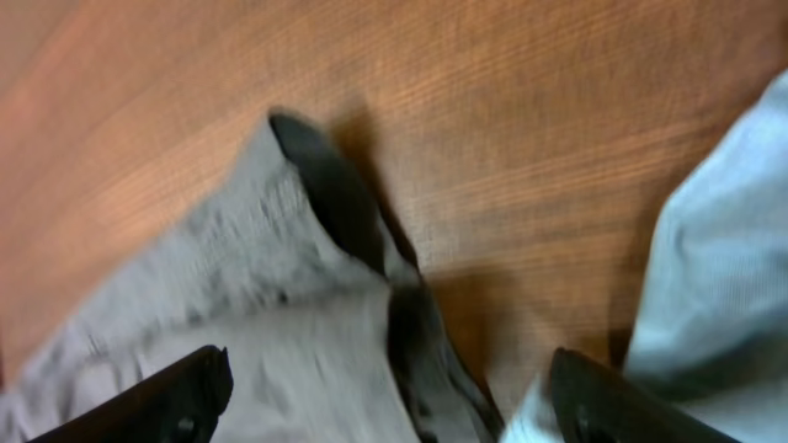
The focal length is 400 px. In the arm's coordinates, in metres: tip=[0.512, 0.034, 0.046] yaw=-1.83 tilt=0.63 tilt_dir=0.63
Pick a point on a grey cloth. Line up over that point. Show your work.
Grey cloth: pixel (277, 278)
Going straight down, the gripper lands at: (466, 313)
Error right in the picture ≈ -0.085 m
Error up in the picture ≈ 0.004 m
Picture right, in the arm's axes = (cos(yaw), sin(yaw)) = (cos(-1.83), sin(-1.83)) = (-0.256, -0.967)
Picture up, in the arm's axes = (-sin(yaw), cos(yaw)) = (0.967, -0.256)
Move = error right × picture right + error up × picture up = -0.085 × (-0.256, -0.967) + 0.004 × (0.967, -0.256) = (0.026, 0.081) m
Target = tip + move = (0.512, 0.034) + (0.026, 0.081) = (0.538, 0.115) m
Length of the move = √(0.026² + 0.081²) = 0.085 m
Already lined up (within 0.02 m)? 0.085 ≥ 0.02, so no
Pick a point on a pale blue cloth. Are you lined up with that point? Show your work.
Pale blue cloth: pixel (707, 358)
Going straight down, the gripper lands at: (466, 313)
Error right in the picture ≈ 0.067 m
Error up in the picture ≈ 0.000 m
Picture right, in the arm's axes = (cos(yaw), sin(yaw)) = (cos(-1.83), sin(-1.83)) = (-0.256, -0.967)
Picture up, in the arm's axes = (-sin(yaw), cos(yaw)) = (0.967, -0.256)
Move = error right × picture right + error up × picture up = 0.067 × (-0.256, -0.967) + 0.000 × (0.967, -0.256) = (-0.017, -0.065) m
Target = tip + move = (0.512, 0.034) + (-0.017, -0.065) = (0.495, -0.031) m
Length of the move = √((-0.017)² + (-0.065)²) = 0.067 m
Lined up (within 0.02 m)? 0.067 ≥ 0.02, so no
